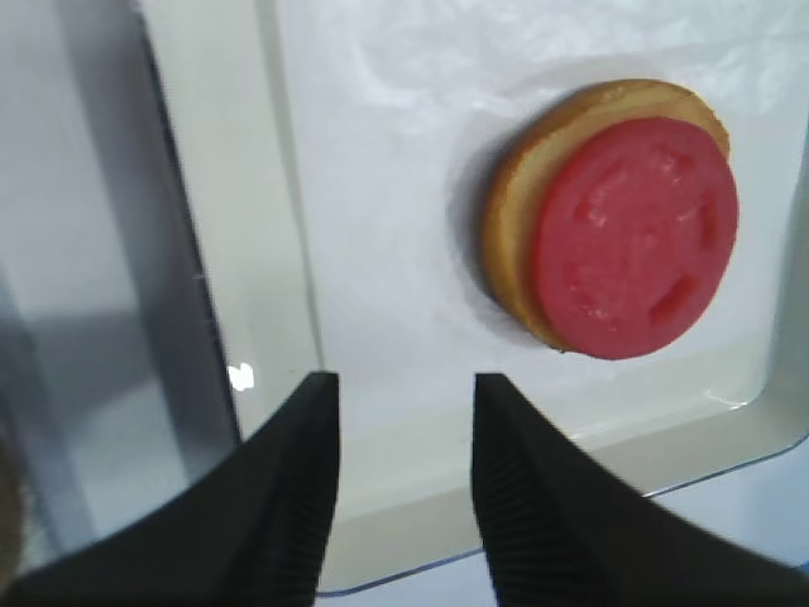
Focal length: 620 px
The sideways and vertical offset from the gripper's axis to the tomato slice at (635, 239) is 7.6 cm to the right and 0.5 cm up.
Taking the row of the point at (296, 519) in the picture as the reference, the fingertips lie above it.
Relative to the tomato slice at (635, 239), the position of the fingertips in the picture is lower.
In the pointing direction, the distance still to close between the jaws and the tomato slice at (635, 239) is 9.4 cm.
